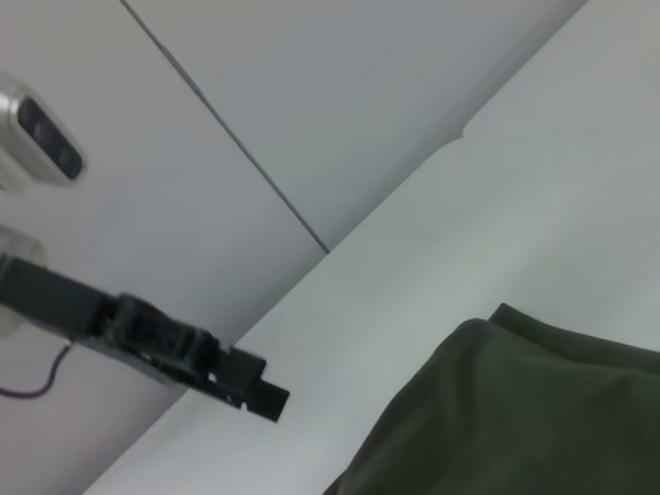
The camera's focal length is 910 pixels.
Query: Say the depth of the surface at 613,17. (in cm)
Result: Roughly 82.0 cm from the viewpoint.
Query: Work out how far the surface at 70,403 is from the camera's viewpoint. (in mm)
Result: I'd estimate 772 mm.
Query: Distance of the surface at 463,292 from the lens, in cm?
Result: I'd estimate 59.7 cm.
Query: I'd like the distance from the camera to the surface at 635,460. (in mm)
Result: Depth: 367 mm.
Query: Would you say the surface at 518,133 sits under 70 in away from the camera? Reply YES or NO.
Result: YES.
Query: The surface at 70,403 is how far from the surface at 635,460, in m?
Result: 0.531 m or so.
